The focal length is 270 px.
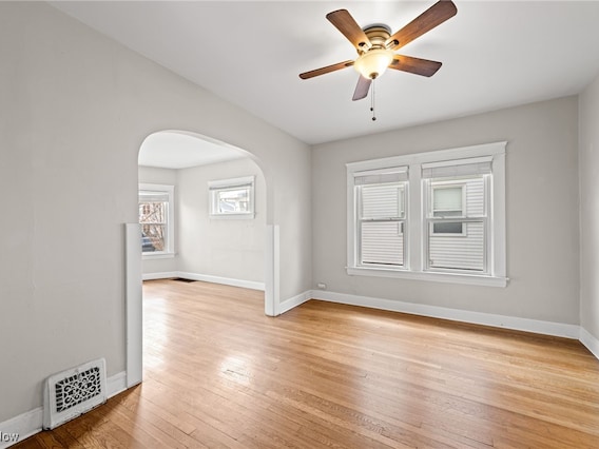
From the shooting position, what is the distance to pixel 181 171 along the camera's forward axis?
6.79 meters

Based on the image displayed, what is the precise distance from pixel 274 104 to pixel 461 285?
3.33 meters

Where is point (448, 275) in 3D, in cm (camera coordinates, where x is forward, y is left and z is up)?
(371, -201, -69)

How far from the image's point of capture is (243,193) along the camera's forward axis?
19.2 feet

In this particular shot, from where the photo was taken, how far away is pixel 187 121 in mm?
2626

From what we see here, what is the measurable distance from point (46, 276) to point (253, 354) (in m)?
1.78

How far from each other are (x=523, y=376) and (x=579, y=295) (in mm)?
1509

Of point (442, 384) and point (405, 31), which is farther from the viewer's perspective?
point (442, 384)

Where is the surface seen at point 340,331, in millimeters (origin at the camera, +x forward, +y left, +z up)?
(3281, -485, -1280)

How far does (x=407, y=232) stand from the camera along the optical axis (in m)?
4.04

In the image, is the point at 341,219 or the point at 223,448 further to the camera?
the point at 341,219

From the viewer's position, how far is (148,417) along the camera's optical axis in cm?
180

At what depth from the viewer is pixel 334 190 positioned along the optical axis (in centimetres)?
462

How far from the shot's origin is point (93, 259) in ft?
6.41

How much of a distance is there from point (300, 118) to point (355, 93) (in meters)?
1.30

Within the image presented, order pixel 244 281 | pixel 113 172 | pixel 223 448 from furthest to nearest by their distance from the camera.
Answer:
pixel 244 281 → pixel 113 172 → pixel 223 448

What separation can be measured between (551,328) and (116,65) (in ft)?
16.5

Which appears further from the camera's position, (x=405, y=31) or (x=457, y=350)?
(x=457, y=350)

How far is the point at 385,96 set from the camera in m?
3.05

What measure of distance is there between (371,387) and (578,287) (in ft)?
8.98

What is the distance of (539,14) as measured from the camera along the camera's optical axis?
186cm

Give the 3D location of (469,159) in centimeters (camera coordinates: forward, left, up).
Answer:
(358, -222, 84)

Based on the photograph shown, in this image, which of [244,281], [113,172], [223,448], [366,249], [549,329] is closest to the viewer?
[223,448]
